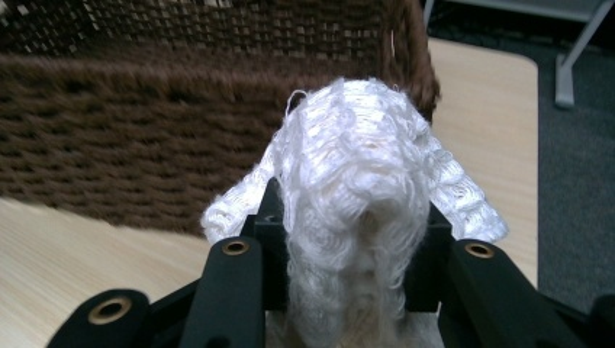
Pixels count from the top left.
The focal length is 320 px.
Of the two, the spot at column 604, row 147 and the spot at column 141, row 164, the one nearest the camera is the spot at column 141, row 164.
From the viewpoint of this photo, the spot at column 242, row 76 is 12.5 cm away.
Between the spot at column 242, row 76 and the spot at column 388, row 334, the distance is 10.2 cm.
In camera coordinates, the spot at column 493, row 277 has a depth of 6.0 cm.
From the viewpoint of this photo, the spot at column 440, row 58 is 38.6 cm away.
